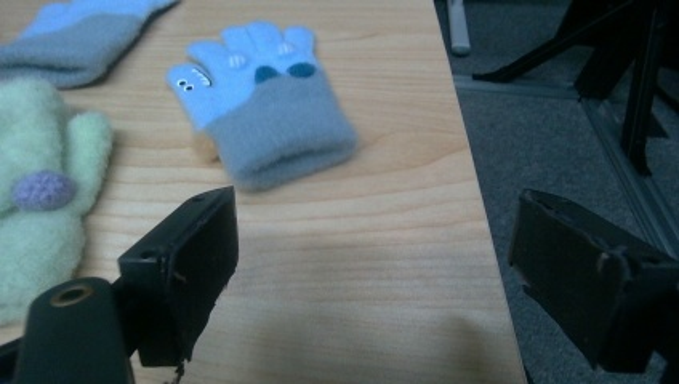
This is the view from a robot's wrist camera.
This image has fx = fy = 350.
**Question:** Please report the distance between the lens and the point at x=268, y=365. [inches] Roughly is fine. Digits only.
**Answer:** 4

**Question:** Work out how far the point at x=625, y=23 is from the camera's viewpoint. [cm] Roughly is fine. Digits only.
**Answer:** 101

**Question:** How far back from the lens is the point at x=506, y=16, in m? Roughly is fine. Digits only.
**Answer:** 1.57

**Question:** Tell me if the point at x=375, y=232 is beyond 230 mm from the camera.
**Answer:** No

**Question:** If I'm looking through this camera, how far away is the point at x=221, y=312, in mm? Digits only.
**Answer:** 113

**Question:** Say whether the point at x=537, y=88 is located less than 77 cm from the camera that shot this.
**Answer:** No

